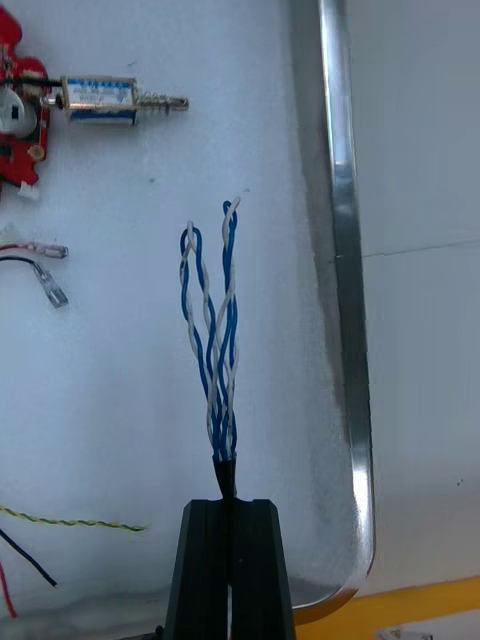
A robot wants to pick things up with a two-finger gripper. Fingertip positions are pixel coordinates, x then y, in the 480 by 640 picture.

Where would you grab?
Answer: [[225, 297], [233, 411]]

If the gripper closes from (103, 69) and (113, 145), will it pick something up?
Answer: Yes

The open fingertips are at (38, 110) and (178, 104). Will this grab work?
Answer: No

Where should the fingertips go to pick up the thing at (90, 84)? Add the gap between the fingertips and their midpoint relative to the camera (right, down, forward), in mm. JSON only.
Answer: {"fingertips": [[101, 62], [109, 151]], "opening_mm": 37, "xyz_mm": [-56, -94, 174]}

